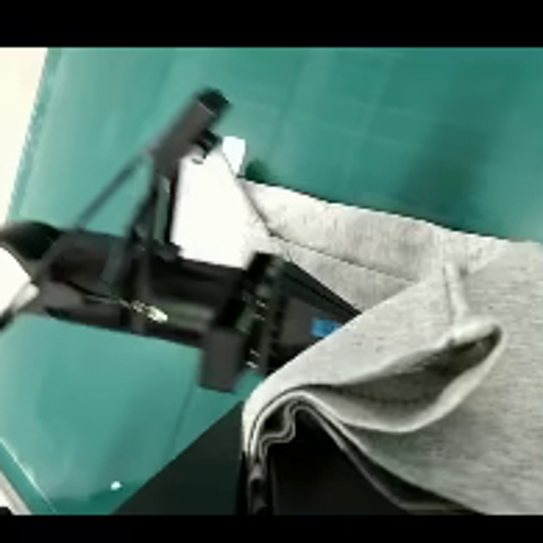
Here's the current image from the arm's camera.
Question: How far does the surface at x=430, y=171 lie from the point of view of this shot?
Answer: It's about 46.7 centimetres away.

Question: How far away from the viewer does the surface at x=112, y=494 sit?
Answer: I'd estimate 68.8 centimetres.

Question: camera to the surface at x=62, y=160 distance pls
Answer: 80.9 centimetres.

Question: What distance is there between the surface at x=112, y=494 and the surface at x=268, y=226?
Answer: Roughly 36.4 centimetres.

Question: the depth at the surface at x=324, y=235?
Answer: Estimated at 51.0 centimetres.

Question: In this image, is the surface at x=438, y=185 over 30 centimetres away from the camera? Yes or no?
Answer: yes

